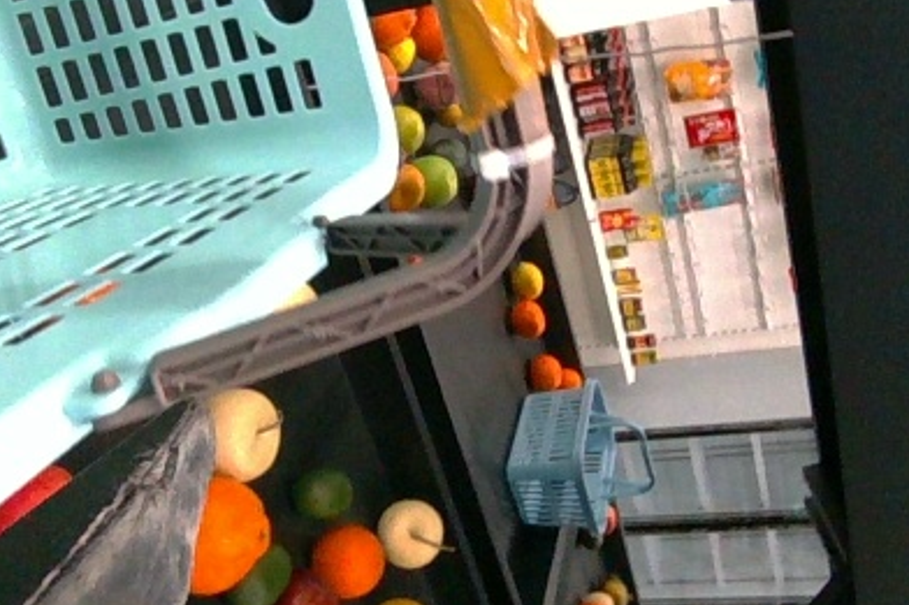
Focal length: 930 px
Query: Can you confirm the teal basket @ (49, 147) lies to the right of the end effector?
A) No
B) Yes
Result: A
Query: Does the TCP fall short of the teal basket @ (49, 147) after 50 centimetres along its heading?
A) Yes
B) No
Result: B
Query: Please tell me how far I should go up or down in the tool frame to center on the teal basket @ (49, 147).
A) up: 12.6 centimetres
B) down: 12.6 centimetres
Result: B
